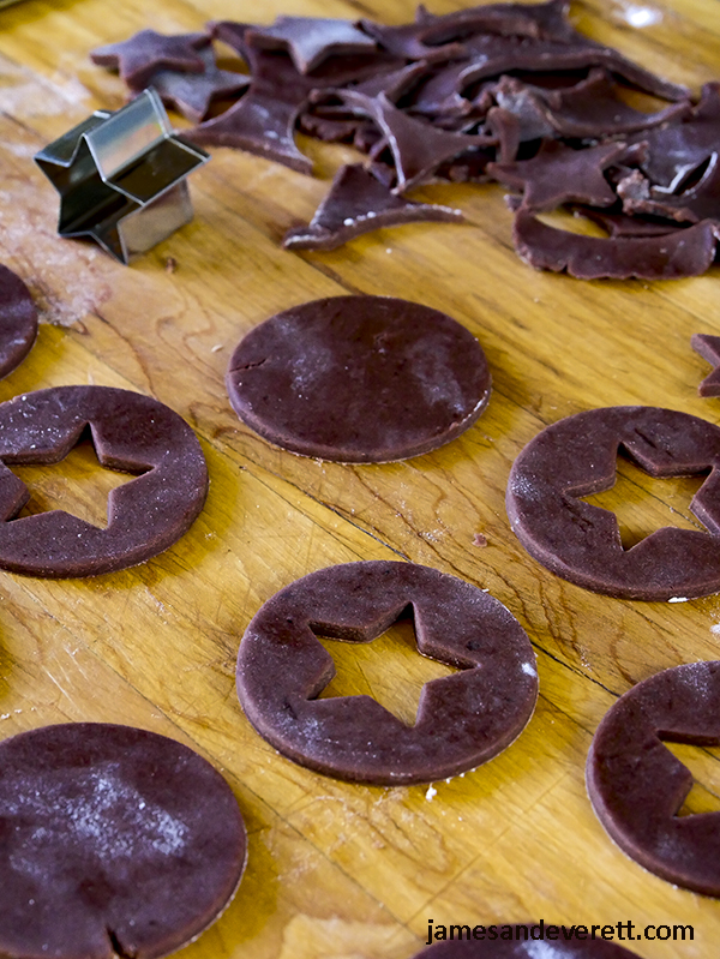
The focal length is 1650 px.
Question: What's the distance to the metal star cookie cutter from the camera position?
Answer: 437 millimeters

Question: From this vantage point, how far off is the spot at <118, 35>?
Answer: 525 millimeters

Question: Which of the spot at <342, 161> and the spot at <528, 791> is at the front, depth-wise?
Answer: the spot at <528, 791>

